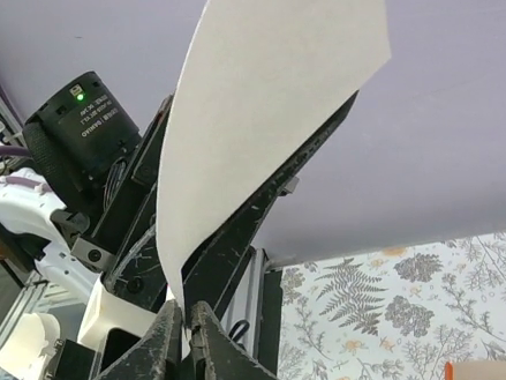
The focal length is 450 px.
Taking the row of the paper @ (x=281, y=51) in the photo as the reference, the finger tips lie below it.
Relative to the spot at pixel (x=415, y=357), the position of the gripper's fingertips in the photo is higher.
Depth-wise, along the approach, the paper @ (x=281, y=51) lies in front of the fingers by 4.4 cm.
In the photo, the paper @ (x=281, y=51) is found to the right of the gripper.
